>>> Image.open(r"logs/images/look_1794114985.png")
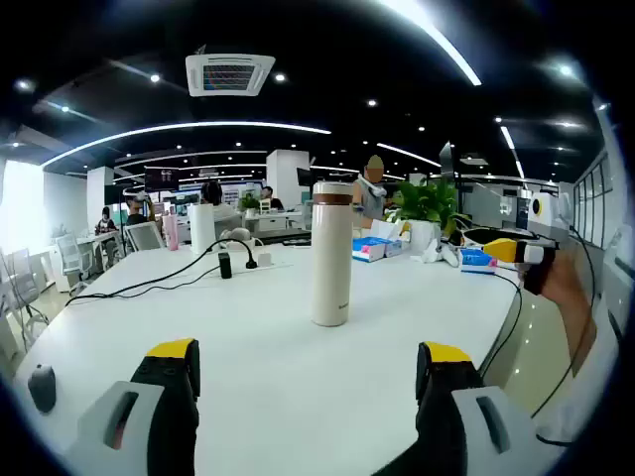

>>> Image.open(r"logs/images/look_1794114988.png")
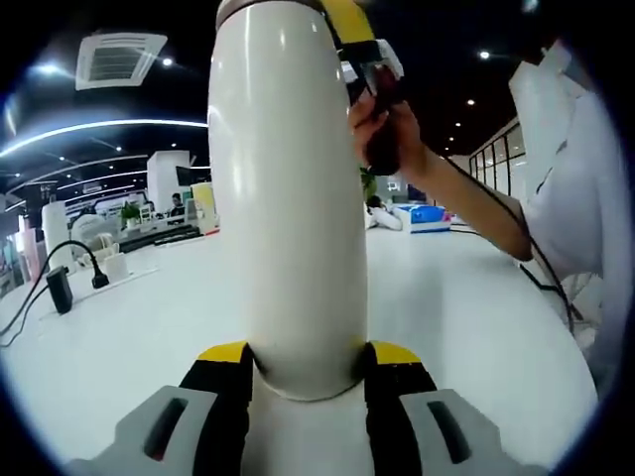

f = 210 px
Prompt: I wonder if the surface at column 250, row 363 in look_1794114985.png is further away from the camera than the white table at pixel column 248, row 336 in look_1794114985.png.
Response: no

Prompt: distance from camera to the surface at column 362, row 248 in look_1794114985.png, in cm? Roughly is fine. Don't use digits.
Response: sixty-nine centimetres

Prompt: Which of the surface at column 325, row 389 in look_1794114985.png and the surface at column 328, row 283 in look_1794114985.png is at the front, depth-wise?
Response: the surface at column 325, row 389 in look_1794114985.png

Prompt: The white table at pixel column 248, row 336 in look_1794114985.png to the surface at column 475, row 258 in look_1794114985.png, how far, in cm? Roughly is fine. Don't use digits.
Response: sixty-three centimetres

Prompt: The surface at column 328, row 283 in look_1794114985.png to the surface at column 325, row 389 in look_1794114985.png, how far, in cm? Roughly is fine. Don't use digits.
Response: fifteen centimetres

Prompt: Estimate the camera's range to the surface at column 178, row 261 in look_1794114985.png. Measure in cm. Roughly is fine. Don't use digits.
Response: seventy-one centimetres

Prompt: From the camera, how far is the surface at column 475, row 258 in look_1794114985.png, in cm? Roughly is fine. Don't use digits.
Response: fifty-one centimetres

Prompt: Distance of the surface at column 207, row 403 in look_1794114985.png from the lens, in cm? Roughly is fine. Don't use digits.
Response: sixteen centimetres

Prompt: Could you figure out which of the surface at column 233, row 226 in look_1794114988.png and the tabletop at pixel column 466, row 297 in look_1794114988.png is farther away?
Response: the tabletop at pixel column 466, row 297 in look_1794114988.png

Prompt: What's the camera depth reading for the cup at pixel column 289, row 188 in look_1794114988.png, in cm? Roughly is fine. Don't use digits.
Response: seven centimetres

